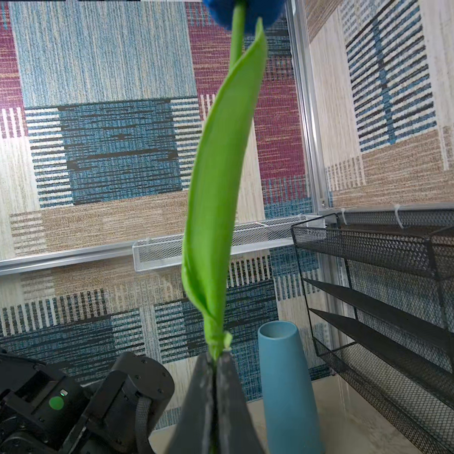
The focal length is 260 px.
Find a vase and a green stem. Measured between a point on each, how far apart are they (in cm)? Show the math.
Vase: at (289, 401), depth ≈ 43.1 cm
Green stem: at (236, 30), depth ≈ 10.6 cm
Offset across the image ≈ 37.4 cm
Depth offset = 43.1 - 10.6 = 32.5 cm
Distance = √(offset across the image² + depth offset²) = √(37.4² + 32.5²) = 49.5 cm
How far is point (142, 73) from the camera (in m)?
0.616
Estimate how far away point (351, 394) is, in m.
0.585
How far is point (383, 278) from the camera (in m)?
0.549
